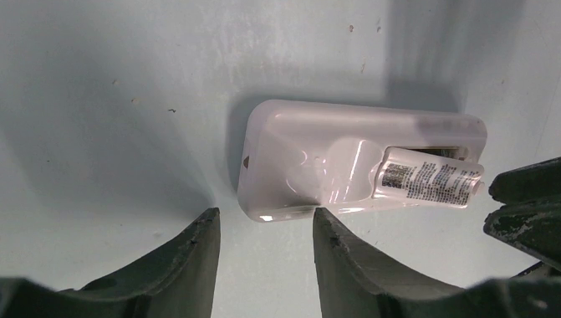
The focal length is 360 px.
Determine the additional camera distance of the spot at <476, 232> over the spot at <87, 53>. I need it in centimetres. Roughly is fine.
15 centimeters
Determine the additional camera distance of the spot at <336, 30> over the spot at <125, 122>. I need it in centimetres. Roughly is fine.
2 centimeters
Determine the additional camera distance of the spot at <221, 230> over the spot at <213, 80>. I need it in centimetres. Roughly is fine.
3 centimeters
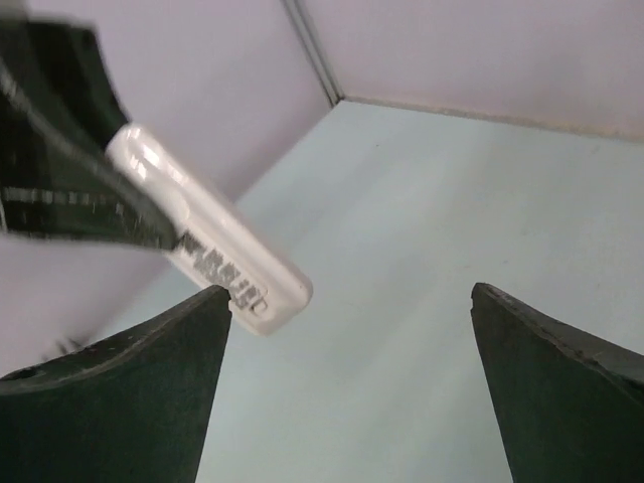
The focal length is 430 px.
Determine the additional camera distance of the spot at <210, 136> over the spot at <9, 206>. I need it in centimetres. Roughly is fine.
63 centimeters
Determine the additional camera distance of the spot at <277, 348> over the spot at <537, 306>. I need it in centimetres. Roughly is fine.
12 centimeters
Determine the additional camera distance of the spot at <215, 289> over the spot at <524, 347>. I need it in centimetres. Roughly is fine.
4 centimeters
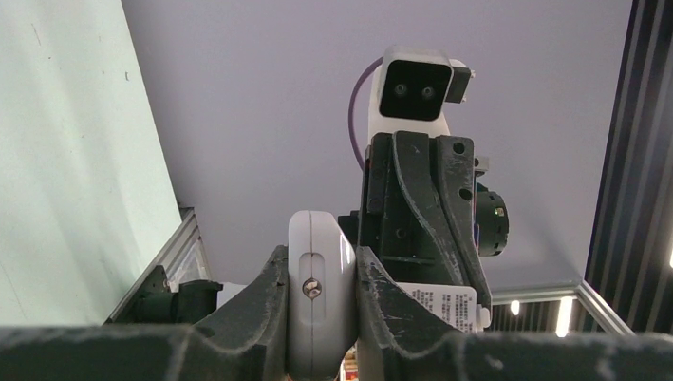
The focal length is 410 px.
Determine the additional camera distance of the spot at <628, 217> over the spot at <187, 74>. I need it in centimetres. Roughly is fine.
164 centimeters
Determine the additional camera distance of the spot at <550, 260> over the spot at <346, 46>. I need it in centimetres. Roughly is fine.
20 centimeters
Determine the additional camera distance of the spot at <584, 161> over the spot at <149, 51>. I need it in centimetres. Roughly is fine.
12 centimeters
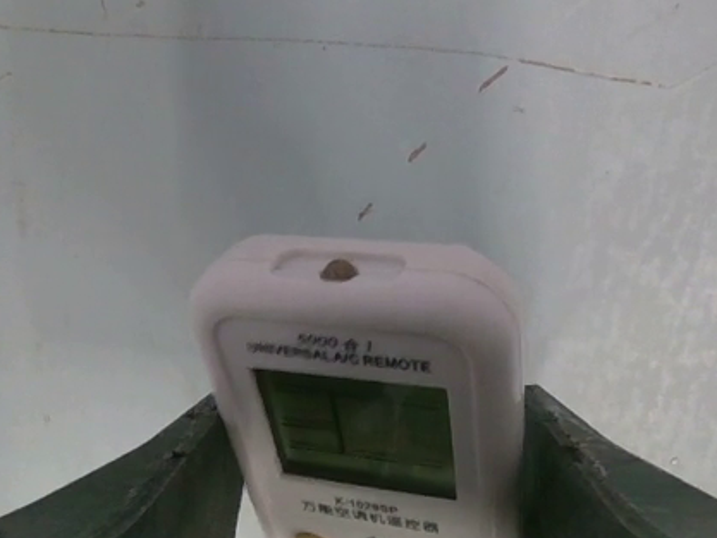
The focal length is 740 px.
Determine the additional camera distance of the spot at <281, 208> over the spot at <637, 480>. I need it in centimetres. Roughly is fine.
6 centimeters
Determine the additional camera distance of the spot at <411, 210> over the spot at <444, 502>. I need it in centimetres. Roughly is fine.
3 centimeters
